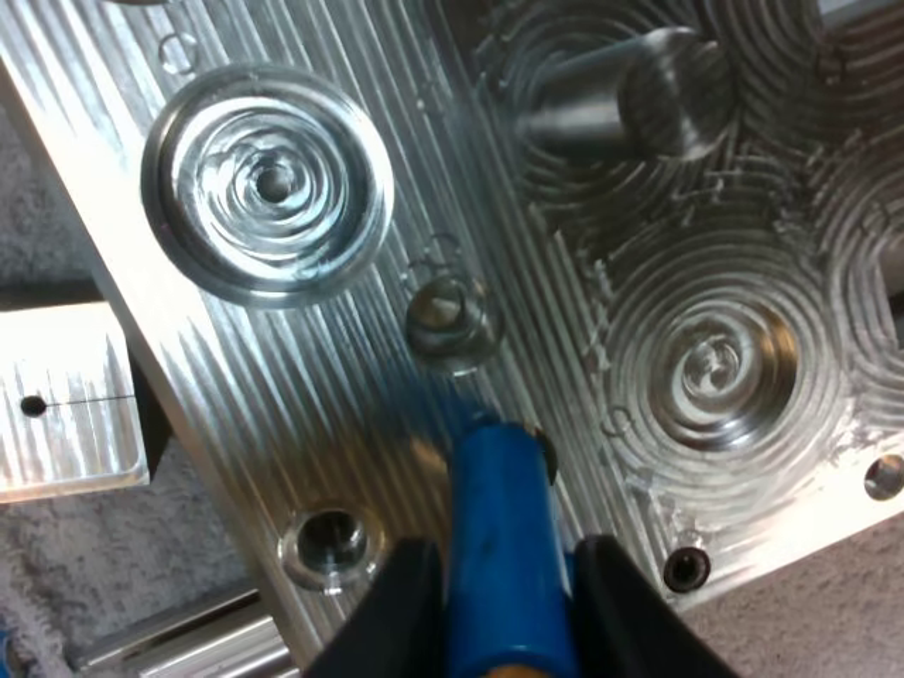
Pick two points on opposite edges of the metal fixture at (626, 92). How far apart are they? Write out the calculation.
True size: about 1.5 cm
Endpoints: (626, 42), (628, 158)
Size in pixels = sqrt((628 - 626)^2 + (158 - 42)^2) = 116 px
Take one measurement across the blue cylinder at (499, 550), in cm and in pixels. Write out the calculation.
True size: about 1.4 cm
Endpoints: (451, 550), (558, 550)
Size in pixels = 558 - 451 = 107 px
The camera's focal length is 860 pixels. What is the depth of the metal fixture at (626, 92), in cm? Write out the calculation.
Distance = focal length * true size / size in pixels = 860 * 1.5 / 116 = 11.1 cm
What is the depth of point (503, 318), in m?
0.16
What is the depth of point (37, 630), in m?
0.21
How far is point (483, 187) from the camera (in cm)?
15.0
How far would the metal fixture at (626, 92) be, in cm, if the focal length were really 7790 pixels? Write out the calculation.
Distance = focal length * true size / size in pixels = 7790 * 1.5 / 116 = 100.7 cm
